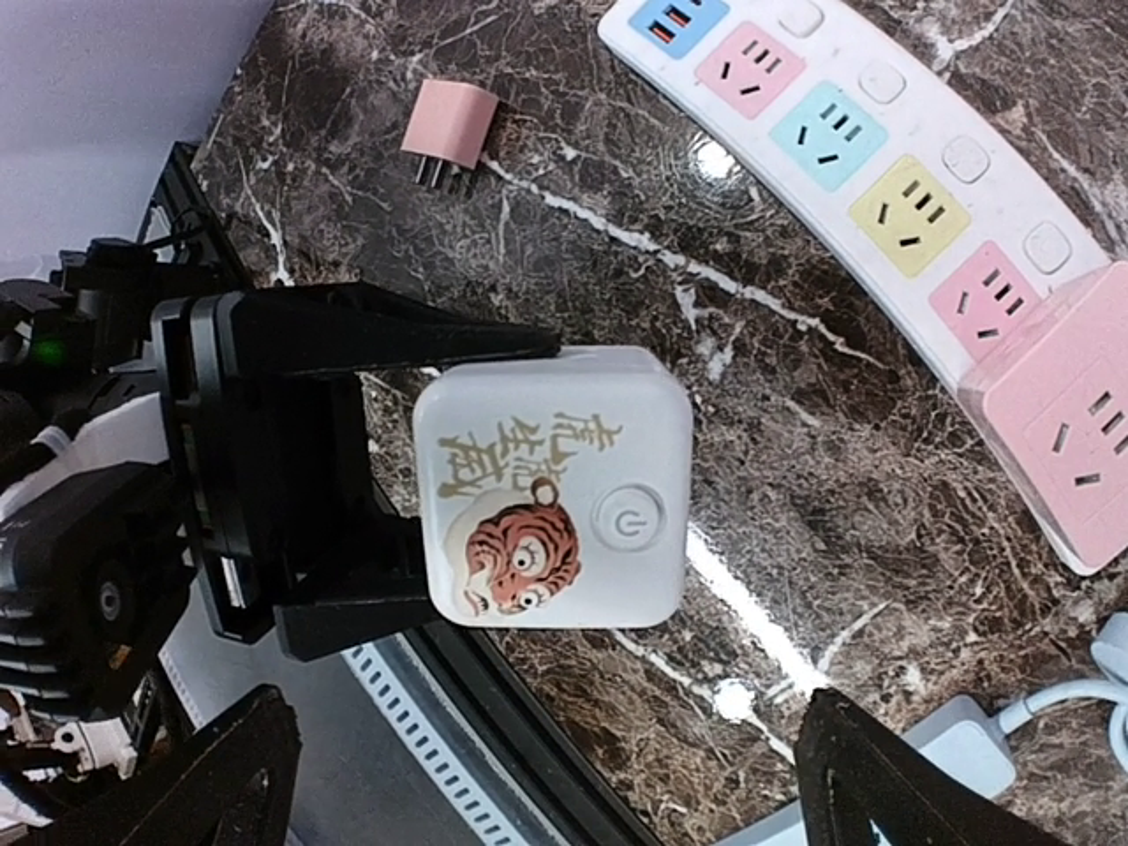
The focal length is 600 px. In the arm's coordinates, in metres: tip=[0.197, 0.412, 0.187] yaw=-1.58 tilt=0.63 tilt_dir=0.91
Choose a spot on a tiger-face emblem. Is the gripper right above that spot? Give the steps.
Tiger-face emblem: pixel (522, 550)
Going straight down, the gripper lands at: (759, 517)
Offset right in the picture ≈ -0.019 m
Offset up in the picture ≈ 0.024 m (measured parallel to the ground, though from here the point appears below the landing spot)
Picture right, in the arm's axes = (cos(yaw), sin(yaw)) = (cos(-1.58), sin(-1.58)) = (-0.009, -1.000)
Picture up, in the arm's axes = (-sin(yaw), cos(yaw)) = (1.000, -0.009)
Move = offset right × picture right + offset up × picture up = -0.019 × (-0.009, -1.000) + 0.024 × (1.000, -0.009) = (0.024, 0.019) m
New position = tip + move = (0.197, 0.412) + (0.024, 0.019) = (0.221, 0.431) m
Distance to move = √(0.024² + 0.019²) = 0.031 m
Lined up (within 0.02 m)? 0.031 ≥ 0.02, so no
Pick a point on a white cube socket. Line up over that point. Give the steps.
White cube socket: pixel (607, 415)
Going straight down, the gripper lands at: (759, 517)
Offset right in the picture ≈ -0.002 m
Offset up in the picture ≈ 0.052 m
Picture right, in the arm's axes = (cos(yaw), sin(yaw)) = (cos(-1.58), sin(-1.58)) = (-0.009, -1.000)
Picture up, in the arm's axes = (-sin(yaw), cos(yaw)) = (1.000, -0.009)
Move = offset right × picture right + offset up × picture up = -0.002 × (-0.009, -1.000) + 0.052 × (1.000, -0.009) = (0.052, 0.002) m
New position = tip + move = (0.197, 0.412) + (0.052, 0.002) = (0.249, 0.414) m
Distance to move = √(0.052² + 0.002²) = 0.052 m
Lined up to begin with (within 0.02 m)? 0.052 ≥ 0.02, so no
